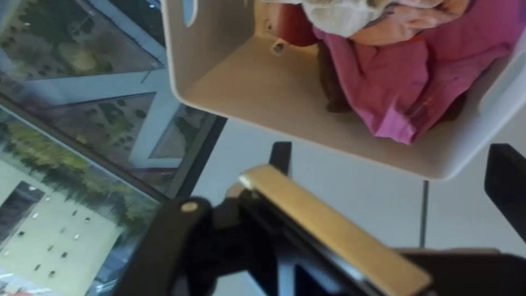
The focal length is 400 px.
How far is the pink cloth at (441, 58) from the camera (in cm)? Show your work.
Physical size: about 20.3 cm
Endpoints: (344, 92), (522, 30)
Size in pixels = sqrt((522 - 344)^2 + (92 - 30)^2) = 188 px
Depth = focal length * physical size / size in pixels = 400 * 20.3 / 188 = 43.2 cm
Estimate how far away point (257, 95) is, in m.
0.530
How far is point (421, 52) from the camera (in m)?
0.450
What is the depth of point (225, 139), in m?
1.199
